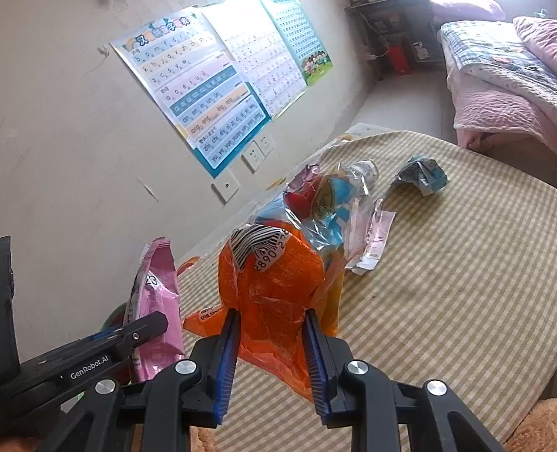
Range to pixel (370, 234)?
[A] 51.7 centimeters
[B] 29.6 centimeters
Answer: B
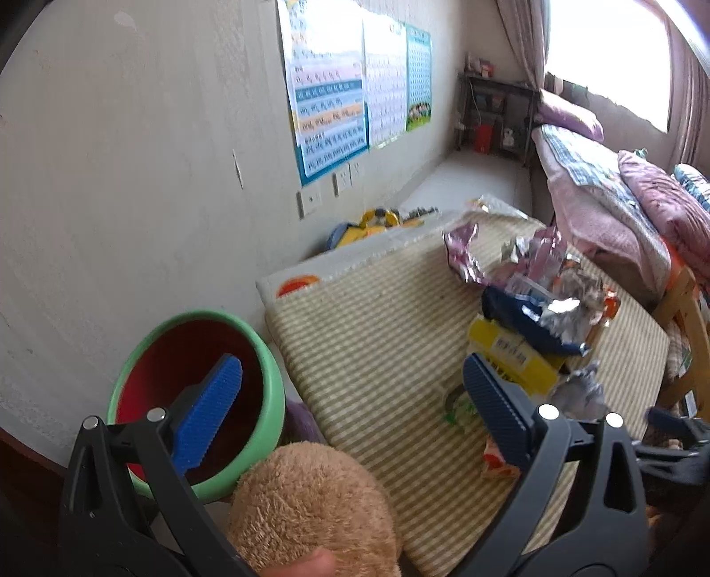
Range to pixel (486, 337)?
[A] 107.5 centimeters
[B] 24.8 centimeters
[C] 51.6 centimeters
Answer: B
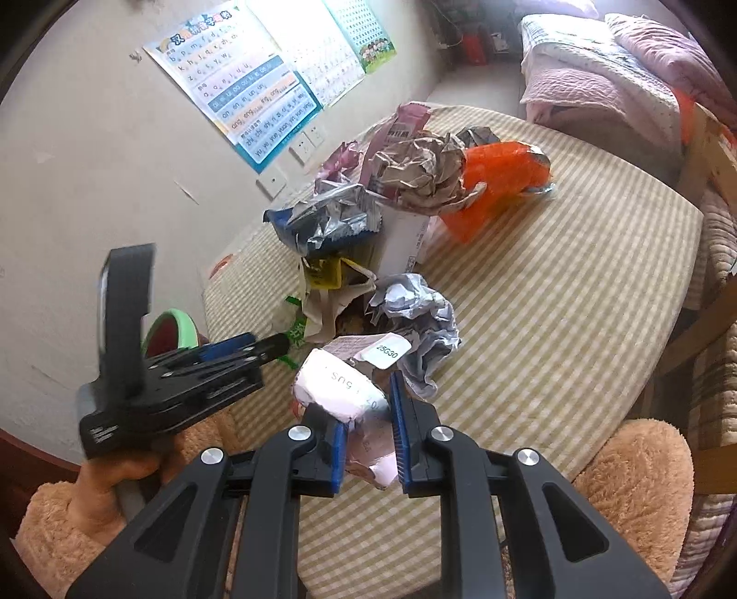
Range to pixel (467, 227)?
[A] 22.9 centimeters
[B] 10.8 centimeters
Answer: A
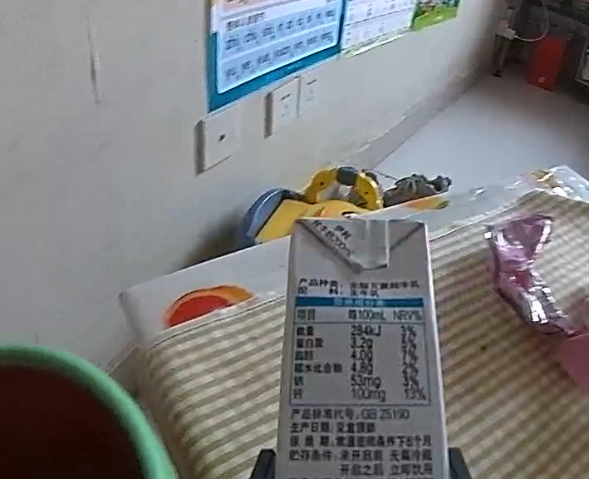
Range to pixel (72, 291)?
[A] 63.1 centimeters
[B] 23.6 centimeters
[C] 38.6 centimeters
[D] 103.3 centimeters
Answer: A
